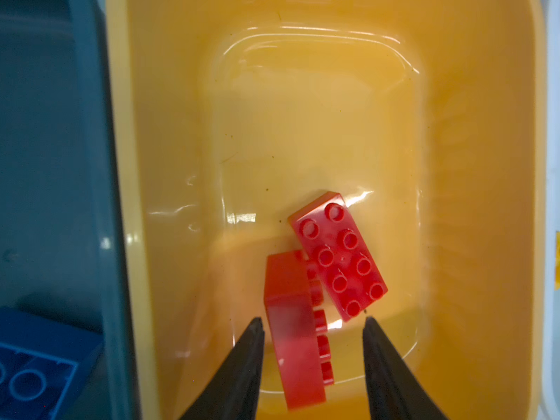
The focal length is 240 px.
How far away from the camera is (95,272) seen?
0.464 ft

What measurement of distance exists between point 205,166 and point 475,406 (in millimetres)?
191

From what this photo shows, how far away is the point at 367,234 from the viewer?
0.494 ft

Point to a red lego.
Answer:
[292, 327]

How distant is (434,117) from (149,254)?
0.17 m

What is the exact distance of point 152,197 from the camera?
0.09 m

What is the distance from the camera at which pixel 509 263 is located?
102mm

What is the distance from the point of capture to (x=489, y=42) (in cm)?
9.6

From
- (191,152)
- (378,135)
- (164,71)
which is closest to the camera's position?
(164,71)

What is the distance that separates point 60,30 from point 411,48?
0.19 meters

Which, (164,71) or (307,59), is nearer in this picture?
(164,71)

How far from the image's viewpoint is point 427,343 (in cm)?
15.6

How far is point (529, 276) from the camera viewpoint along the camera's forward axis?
9.4 cm

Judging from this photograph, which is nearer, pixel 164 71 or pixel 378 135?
pixel 164 71

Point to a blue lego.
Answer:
(16, 363)

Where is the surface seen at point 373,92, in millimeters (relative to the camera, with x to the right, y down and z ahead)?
(60, -70, 140)

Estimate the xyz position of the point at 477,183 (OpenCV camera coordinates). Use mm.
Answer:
(107, -13, 114)

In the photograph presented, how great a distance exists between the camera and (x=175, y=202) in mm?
101

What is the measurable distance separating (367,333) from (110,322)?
0.276 ft
